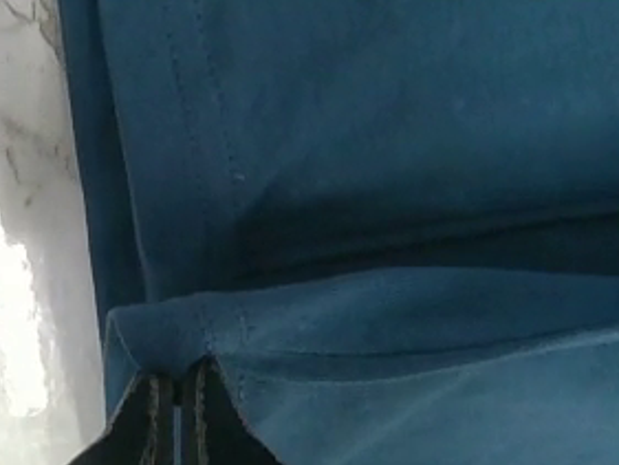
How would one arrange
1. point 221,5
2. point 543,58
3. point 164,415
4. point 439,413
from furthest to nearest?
point 439,413, point 543,58, point 221,5, point 164,415

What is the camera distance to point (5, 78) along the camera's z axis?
0.16 metres

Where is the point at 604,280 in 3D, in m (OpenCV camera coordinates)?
(0.064, 0.011, 0.199)

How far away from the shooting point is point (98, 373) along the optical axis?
19.3cm

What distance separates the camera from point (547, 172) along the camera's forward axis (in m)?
0.20

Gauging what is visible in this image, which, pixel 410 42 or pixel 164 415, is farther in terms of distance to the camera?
pixel 410 42

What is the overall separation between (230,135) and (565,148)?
7.4 cm

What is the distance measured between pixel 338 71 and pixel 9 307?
0.281ft

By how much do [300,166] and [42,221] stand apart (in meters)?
0.06

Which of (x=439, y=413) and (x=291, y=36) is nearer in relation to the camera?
(x=291, y=36)

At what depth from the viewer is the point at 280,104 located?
6.94 inches

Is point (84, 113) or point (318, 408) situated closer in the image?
point (84, 113)

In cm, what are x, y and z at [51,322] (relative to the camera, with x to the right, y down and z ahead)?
(-5.7, 2.0, 18.6)

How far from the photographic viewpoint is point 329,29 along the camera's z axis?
0.572 feet

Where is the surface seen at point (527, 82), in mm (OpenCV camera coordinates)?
(45, -31, 189)

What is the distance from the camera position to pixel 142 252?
0.570ft

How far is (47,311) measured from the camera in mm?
184

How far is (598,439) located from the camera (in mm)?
228

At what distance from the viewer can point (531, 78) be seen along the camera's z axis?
18.9cm

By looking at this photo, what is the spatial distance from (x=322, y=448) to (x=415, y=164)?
6.9cm

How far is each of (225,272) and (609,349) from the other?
0.10 metres

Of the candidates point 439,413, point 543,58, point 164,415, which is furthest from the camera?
point 439,413

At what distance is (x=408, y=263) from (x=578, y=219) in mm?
42
